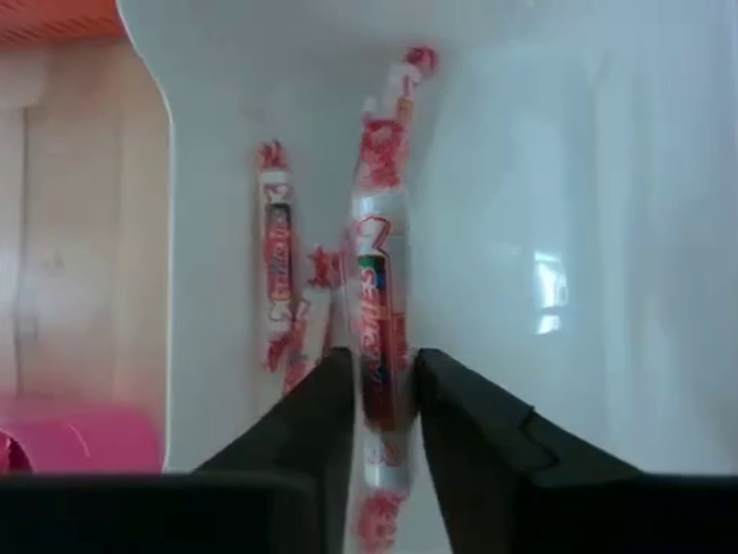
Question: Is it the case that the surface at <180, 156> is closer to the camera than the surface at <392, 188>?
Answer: no

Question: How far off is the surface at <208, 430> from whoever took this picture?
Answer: Looking through the camera, the surface at <208, 430> is about 15.6 centimeters away.

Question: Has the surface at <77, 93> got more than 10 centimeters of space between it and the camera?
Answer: yes

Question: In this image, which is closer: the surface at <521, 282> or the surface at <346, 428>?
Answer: When the surface at <521, 282> and the surface at <346, 428> are compared by distance to the camera, the closer is the surface at <346, 428>.

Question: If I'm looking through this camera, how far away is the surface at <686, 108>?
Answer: The camera sees the surface at <686, 108> at a depth of 11.1 centimeters.

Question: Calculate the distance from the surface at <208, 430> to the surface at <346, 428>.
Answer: The actual distance between the surface at <208, 430> and the surface at <346, 428> is close to 9.9 centimeters.

